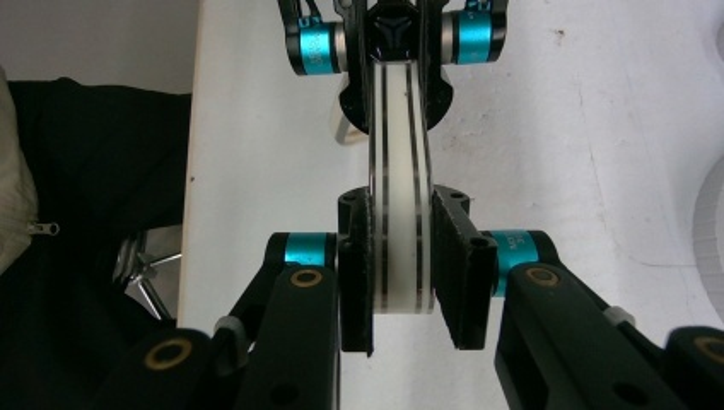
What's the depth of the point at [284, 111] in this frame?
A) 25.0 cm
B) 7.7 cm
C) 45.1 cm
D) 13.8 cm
A
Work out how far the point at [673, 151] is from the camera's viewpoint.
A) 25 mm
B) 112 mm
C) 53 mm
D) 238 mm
D
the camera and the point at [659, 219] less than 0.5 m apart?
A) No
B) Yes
B
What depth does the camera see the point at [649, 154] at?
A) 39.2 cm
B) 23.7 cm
B
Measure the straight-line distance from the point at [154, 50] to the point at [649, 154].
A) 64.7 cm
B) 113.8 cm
B
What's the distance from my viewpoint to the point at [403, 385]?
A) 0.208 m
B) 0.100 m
A
